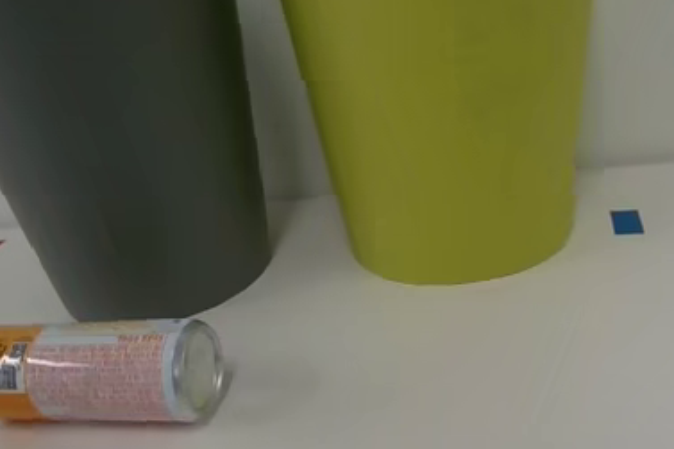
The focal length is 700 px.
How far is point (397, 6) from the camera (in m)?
0.35
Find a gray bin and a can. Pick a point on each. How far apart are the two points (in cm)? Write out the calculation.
Gray bin: at (113, 131), depth ≈ 39.4 cm
Can: at (95, 369), depth ≈ 34.7 cm
Offset in the image plane ≈ 13.0 cm
Depth offset = 39.4 - 34.7 = 4.7 cm
Total distance = √(offset in the image plane² + depth offset²) = √(13.0² + 4.7²) = 13.8 cm
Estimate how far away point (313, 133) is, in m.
0.59
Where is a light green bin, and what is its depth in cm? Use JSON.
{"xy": [454, 43], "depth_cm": 36.1}
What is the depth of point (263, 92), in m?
0.57
